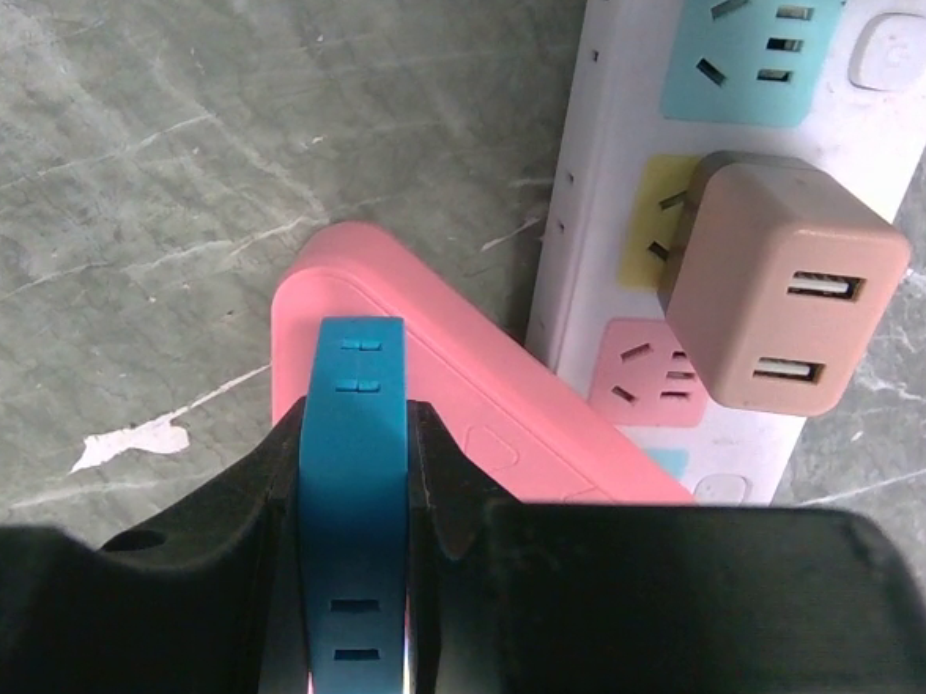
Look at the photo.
gripper opening for the plug located at (788, 258) = 0.045 metres
